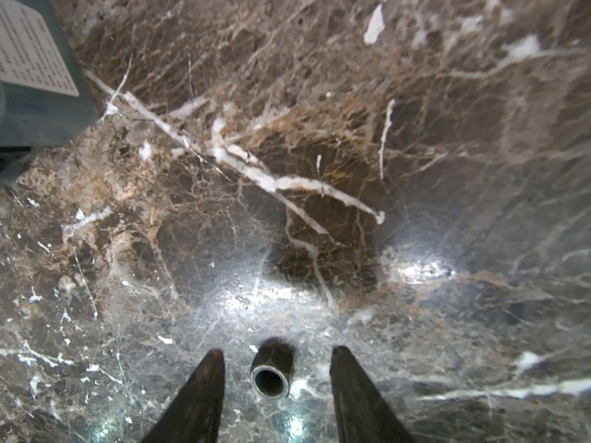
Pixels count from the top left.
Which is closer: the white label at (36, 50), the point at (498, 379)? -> the white label at (36, 50)
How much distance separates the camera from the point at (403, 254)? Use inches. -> 4.4 in
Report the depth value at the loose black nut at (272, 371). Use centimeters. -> 12.3 cm
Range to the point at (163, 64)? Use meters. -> 0.109 m
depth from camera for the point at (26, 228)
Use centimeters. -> 14.8 cm
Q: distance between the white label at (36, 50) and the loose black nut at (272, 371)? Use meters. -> 0.165 m
